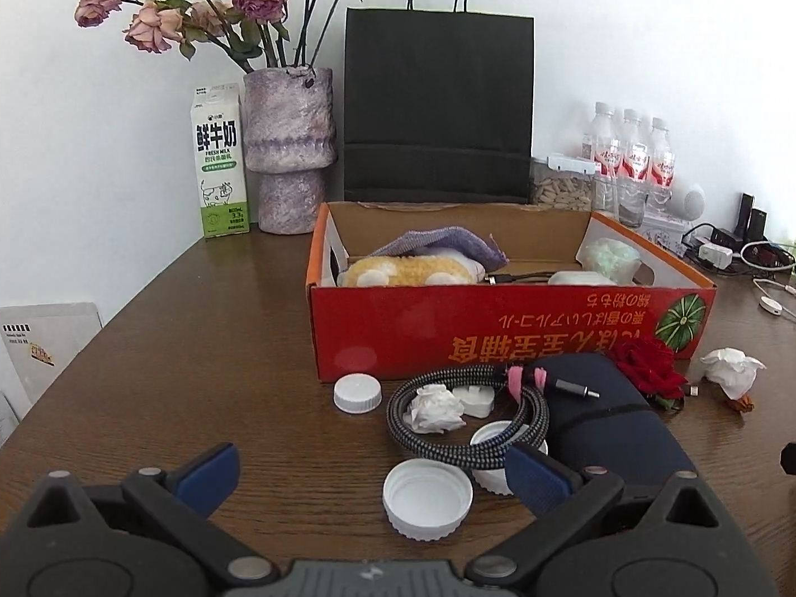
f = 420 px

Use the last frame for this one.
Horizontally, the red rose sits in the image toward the right.
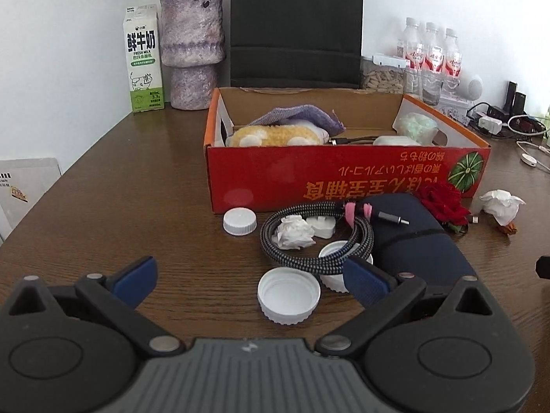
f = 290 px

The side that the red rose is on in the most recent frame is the right.
